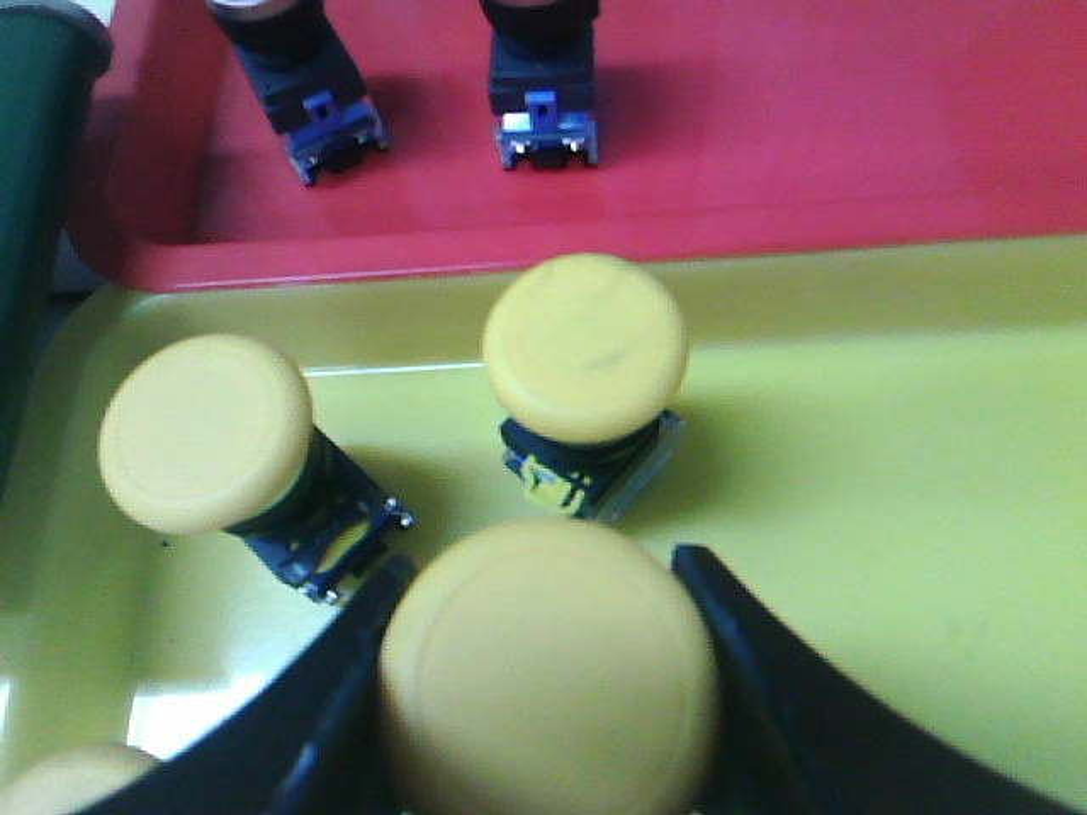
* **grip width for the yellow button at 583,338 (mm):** 37
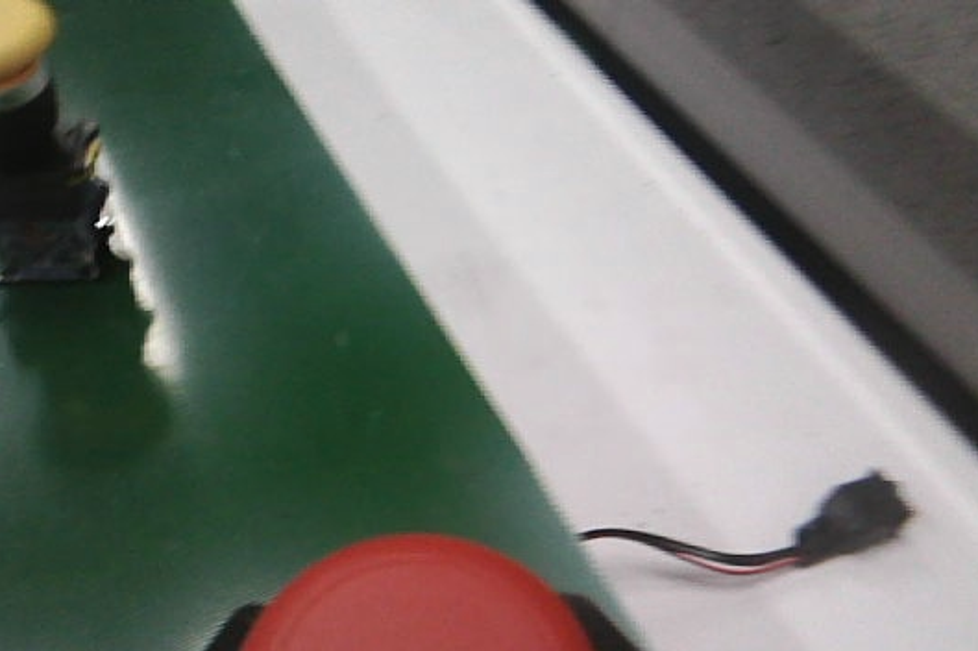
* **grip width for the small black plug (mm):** 21
